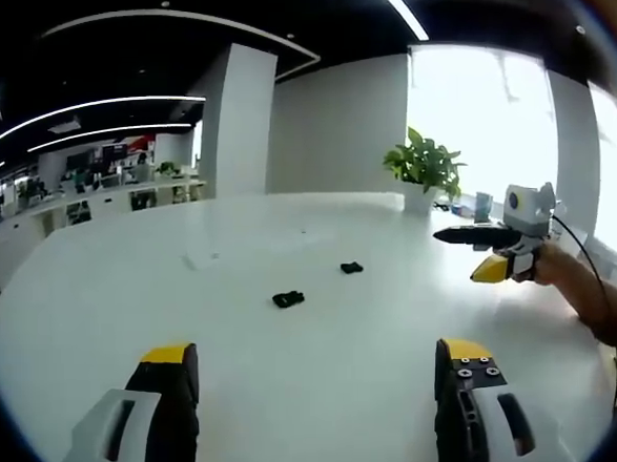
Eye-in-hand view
Measure pixel (358, 83) to pixel (327, 138), straight line. Measure in feet. Round it. Don't use digits.
Three feet
Depth-wise, pixel (189, 340) or pixel (358, 83): which comes first?
Pixel (189, 340)
From where the camera is, is pixel (461, 223) the more distant one compared to pixel (182, 145)?
Nope
Which one is less deep in the scene, pixel (356, 83) or pixel (396, 298)?
Pixel (396, 298)
What is the true 3D distance from pixel (461, 223) to pixel (396, 298) (feet)? Round it. Don't use digits.
Three feet
Looking at this photo, what's the depth of pixel (327, 138) (feet)? Round it. Don't use digits.
Nine feet
